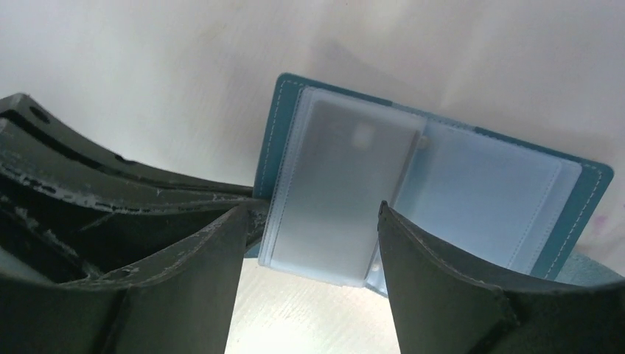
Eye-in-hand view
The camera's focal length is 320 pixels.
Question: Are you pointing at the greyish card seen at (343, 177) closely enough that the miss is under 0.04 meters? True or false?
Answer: true

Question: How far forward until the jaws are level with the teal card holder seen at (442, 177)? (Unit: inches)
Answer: Approximately 0.7 inches.

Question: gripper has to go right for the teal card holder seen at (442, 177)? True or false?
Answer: true

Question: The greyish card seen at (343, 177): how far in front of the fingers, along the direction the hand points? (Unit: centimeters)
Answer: I'd say 1.5 centimeters.

